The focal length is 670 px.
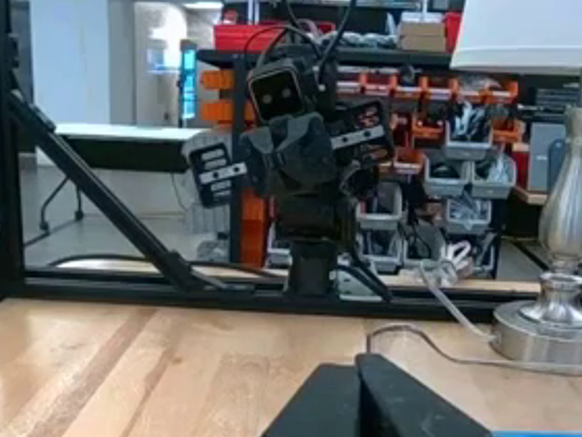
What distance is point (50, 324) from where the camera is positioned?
704 mm

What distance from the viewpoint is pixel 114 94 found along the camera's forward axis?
5.35 m

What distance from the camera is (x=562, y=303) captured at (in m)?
0.67

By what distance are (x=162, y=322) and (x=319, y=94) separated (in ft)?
0.96

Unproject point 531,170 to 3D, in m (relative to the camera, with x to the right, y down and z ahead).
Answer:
(0.816, -0.159, 2.301)

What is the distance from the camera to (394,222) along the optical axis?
2443 mm

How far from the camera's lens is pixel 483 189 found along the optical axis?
2.29 metres

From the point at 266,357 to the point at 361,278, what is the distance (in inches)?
8.01

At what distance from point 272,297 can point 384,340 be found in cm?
14.6

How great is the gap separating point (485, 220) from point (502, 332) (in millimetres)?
1756

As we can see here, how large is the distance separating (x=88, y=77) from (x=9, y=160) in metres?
4.85

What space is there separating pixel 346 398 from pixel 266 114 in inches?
22.66

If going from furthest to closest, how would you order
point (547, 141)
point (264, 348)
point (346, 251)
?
point (547, 141) → point (346, 251) → point (264, 348)

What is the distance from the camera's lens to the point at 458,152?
2297 mm

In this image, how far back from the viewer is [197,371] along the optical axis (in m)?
0.61

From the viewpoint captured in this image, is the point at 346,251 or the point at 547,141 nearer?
the point at 346,251

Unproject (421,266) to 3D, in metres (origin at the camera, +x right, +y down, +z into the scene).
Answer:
(0.175, 0.065, 0.904)

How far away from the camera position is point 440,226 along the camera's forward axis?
2.43 m

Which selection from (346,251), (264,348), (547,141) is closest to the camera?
(264,348)

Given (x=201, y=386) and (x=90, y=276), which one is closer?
(x=201, y=386)

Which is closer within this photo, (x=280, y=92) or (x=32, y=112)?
(x=280, y=92)

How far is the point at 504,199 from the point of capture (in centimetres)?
239.0

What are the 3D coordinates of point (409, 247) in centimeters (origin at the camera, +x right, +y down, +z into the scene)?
(43.1, 10.9, 246.2)
